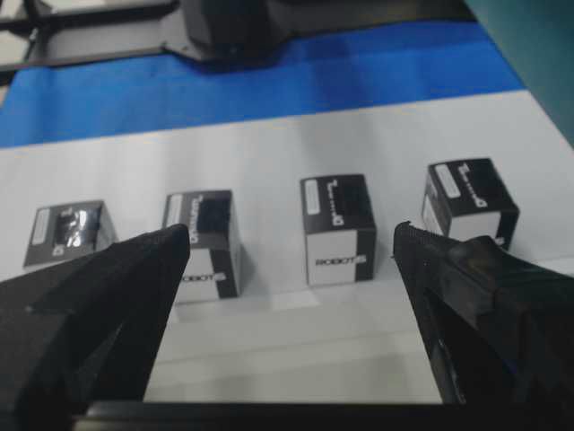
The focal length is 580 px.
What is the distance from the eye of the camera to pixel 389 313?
1.396ft

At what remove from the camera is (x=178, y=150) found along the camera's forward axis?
0.547m

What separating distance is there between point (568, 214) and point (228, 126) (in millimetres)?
311

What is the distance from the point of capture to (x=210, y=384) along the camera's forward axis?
45.8 cm

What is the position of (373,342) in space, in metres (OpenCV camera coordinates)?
(0.070, 0.092, 0.454)

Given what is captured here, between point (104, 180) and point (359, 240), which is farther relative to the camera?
point (104, 180)

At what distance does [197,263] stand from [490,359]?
0.923ft

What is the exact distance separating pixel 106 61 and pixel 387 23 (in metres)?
0.422

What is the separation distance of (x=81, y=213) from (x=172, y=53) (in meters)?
0.496

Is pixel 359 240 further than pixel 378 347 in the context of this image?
No

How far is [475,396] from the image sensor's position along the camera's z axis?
12.1 cm

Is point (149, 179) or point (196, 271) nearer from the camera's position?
point (196, 271)

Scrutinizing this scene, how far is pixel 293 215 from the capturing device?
18.73 inches

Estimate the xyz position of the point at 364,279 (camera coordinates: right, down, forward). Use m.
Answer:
(0.058, 0.040, 0.419)

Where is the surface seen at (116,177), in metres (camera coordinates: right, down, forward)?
(-0.150, -0.042, 0.524)

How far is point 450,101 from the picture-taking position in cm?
57.7

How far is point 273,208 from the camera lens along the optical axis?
482 millimetres

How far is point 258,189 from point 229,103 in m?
0.281

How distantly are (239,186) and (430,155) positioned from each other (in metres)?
0.172

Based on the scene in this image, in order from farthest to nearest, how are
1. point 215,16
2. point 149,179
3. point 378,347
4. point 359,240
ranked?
point 215,16, point 149,179, point 378,347, point 359,240

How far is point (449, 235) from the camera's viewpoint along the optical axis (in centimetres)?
39.9

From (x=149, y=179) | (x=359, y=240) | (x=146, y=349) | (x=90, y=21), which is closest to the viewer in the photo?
(x=146, y=349)

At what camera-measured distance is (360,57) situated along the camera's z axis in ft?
2.677
